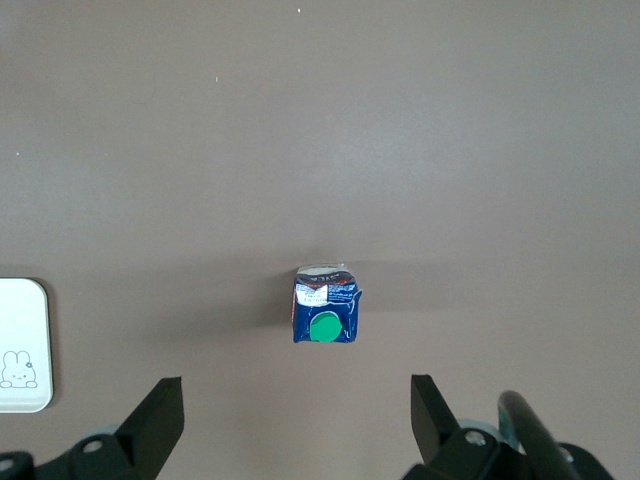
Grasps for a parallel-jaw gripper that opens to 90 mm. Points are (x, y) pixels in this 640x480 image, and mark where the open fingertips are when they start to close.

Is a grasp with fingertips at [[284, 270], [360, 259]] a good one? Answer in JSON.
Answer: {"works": false, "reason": "misses"}

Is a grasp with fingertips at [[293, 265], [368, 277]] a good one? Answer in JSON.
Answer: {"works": false, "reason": "slips"}

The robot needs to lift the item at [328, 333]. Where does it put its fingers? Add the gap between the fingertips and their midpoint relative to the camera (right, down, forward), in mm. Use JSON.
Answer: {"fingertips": [[287, 307], [367, 311]], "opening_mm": 89, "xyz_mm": [6, 76, 430]}

